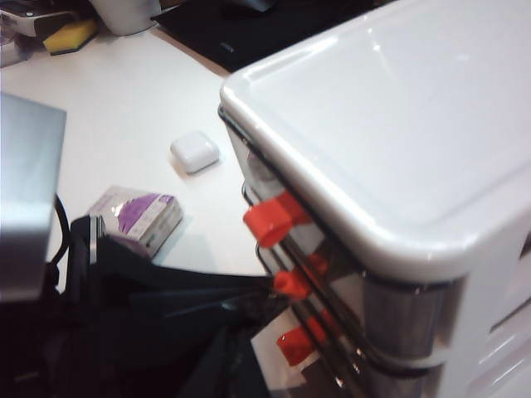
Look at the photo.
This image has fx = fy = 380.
Question: How far to the left or right of where the gripper is pointing is the napkins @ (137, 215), in inches? Digits only. Use signs: + is right.
Answer: -4.2

Question: Gripper needs to go left or right to reach the white pebble-like case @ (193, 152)?
Answer: left

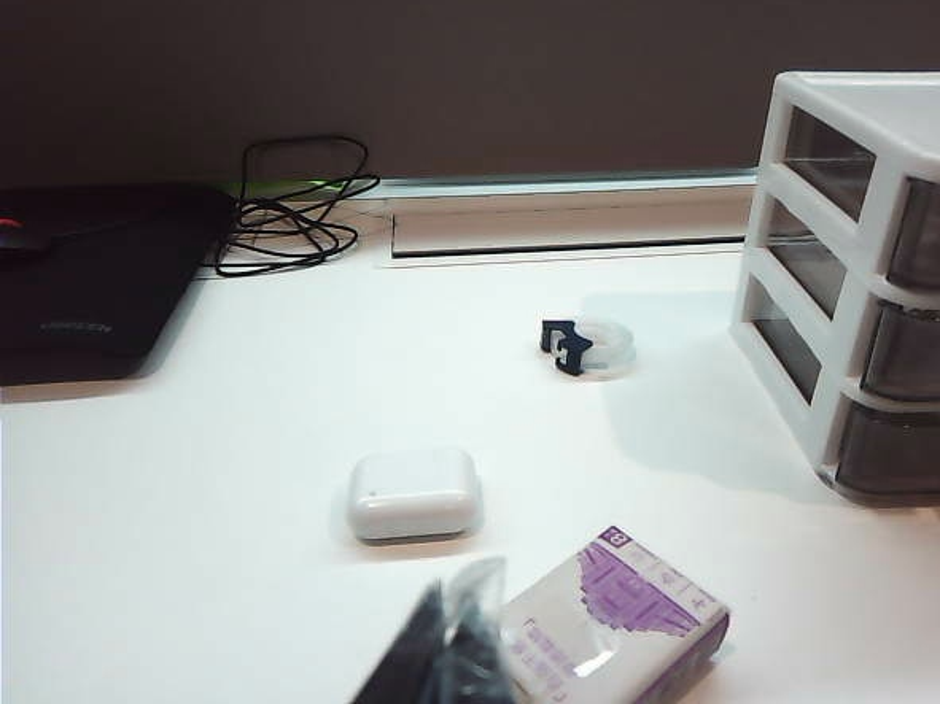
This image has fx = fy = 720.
Question: How far to the left or right of where the gripper is pointing is the drawer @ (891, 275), in inches? Digits only. Positive means right.
Answer: +5.9

Question: Gripper needs to go left or right to reach the white rounded case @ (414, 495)?
Answer: left

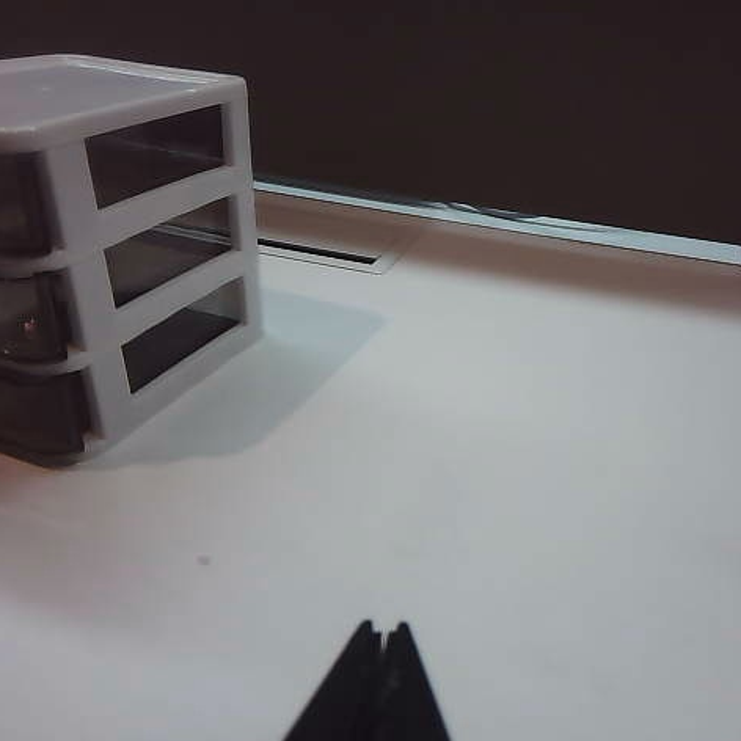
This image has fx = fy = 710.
Question: How far to the left or right of where the gripper is pointing is the drawer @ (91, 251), in inches? Digits only. Count right as positive.
Answer: -6.1

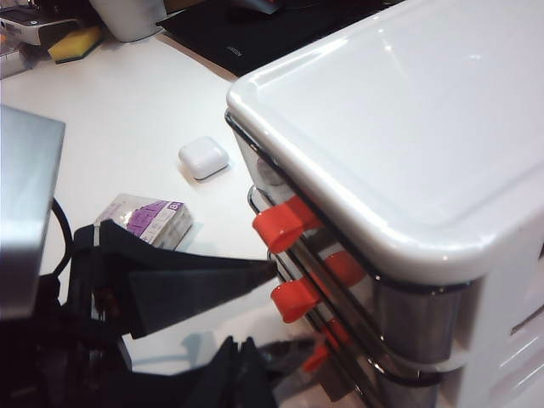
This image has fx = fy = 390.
Question: How far to the left or right of where the gripper is pointing is the white case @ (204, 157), in inches? Digits only. Use signs: + is right.
Answer: -2.8

